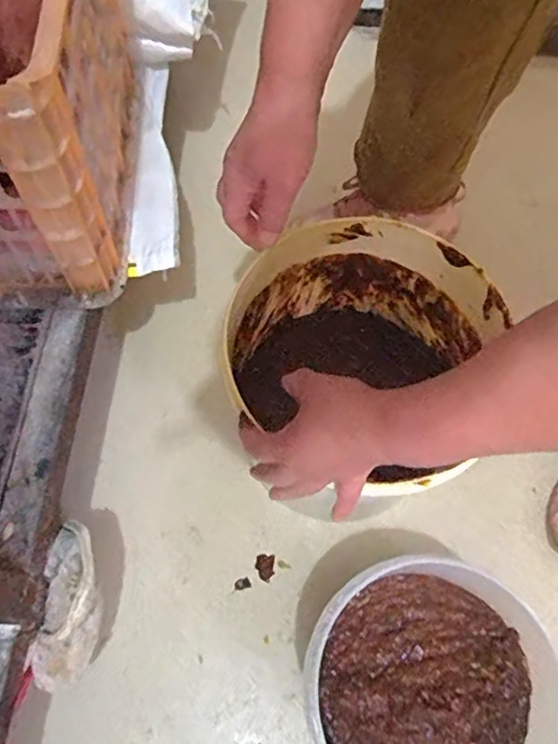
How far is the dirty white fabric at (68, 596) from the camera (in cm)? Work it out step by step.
Edges: (83, 524), (48, 693)
Physical size ≈ 15.9 cm
Size in pixels = √((83 - 48)² + (693 - 524)²) = 173 px
Focal length ≈ 590 px
Distance from the camera = focal length × physical size / size in pixels = 590 × 15.9 / 173 = 54.2 cm
